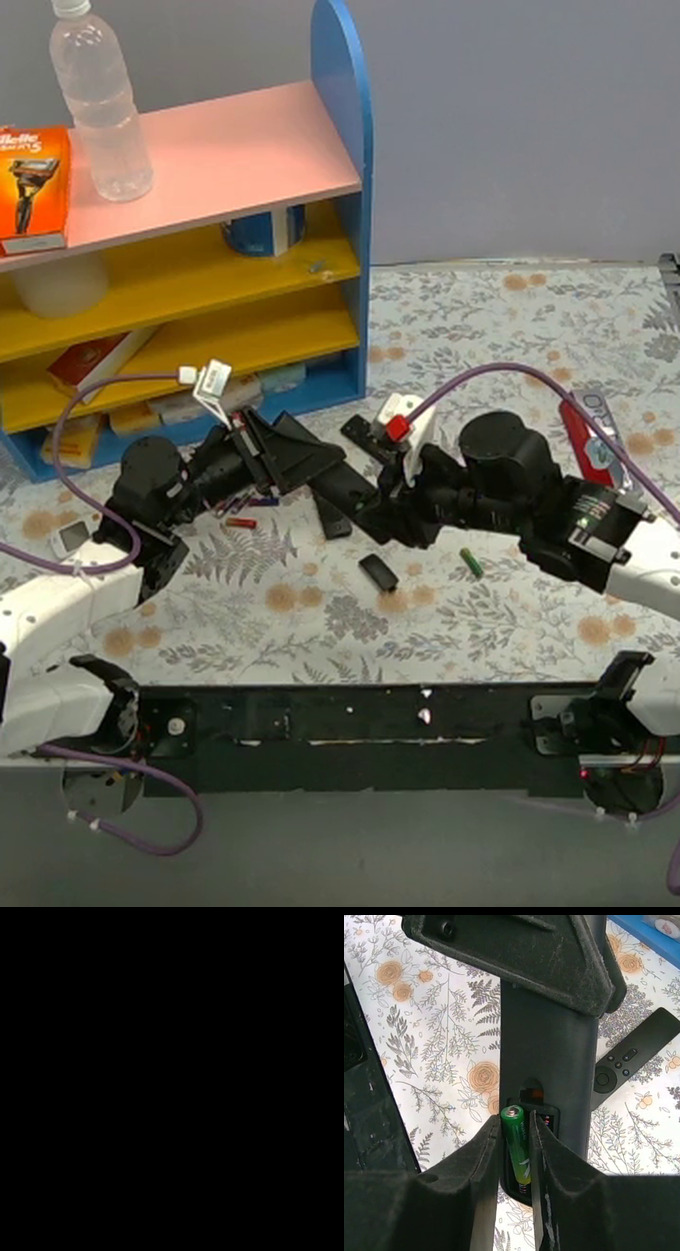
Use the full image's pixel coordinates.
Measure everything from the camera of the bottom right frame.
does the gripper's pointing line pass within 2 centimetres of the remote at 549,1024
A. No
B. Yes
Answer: A. No
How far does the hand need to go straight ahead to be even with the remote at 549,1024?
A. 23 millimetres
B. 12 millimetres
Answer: A. 23 millimetres
